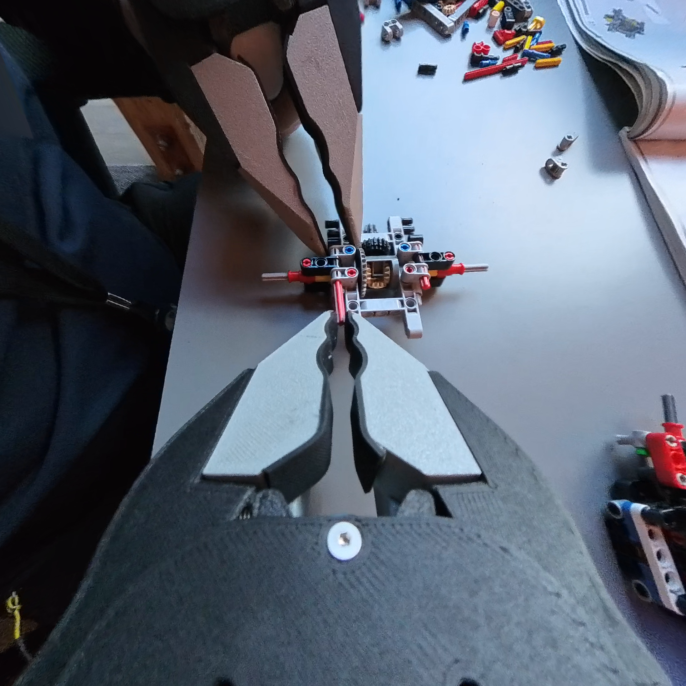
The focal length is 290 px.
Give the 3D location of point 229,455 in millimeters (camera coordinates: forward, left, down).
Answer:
(68, 27, 27)

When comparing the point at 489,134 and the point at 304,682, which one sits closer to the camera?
the point at 304,682

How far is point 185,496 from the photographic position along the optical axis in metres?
0.060

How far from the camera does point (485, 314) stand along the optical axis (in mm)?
181

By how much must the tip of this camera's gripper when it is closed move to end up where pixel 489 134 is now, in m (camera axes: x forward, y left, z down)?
(0.081, -0.119, -0.155)

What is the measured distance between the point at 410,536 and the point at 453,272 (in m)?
0.154

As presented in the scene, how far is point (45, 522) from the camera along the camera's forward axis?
0.183 m

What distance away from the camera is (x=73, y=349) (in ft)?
0.564

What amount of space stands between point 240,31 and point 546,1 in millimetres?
368

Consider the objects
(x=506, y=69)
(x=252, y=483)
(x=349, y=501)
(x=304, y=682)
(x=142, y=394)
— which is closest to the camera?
(x=304, y=682)

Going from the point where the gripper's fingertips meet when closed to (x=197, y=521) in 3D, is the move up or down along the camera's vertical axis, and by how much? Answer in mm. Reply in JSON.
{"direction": "down", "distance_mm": 49}

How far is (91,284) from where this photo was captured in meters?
0.180

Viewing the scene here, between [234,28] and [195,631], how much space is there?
0.203 meters

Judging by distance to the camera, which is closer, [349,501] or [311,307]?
[349,501]

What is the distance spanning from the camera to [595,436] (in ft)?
0.517

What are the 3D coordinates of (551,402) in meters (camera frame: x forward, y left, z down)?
(0.164, -0.119, 0.034)

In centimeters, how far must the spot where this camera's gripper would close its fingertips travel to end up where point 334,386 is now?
4.1

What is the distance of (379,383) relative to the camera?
0.296 ft

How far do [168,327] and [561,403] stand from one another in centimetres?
27.1

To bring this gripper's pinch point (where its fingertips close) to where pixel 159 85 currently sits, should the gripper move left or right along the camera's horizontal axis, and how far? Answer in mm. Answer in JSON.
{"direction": "left", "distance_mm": 171}

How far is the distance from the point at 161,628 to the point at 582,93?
40.7 cm

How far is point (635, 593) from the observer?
0.134 m

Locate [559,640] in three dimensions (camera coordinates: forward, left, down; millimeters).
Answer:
(40, -30, 41)

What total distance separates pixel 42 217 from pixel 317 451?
0.726 ft

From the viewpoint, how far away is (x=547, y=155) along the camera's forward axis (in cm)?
22.6

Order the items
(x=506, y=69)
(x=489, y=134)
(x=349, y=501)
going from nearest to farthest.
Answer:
1. (x=349, y=501)
2. (x=489, y=134)
3. (x=506, y=69)

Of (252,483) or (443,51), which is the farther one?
(443,51)
